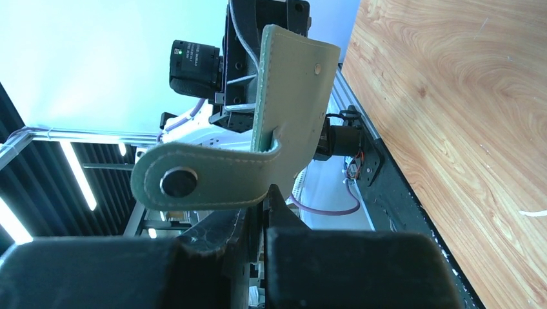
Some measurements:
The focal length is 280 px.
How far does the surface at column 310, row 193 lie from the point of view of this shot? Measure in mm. 957 mm
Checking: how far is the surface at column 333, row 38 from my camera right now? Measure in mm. 722 mm
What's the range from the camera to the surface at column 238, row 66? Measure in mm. 241 mm
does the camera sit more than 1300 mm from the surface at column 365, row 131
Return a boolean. false
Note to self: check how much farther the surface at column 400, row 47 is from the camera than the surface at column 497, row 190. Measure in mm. 183 mm
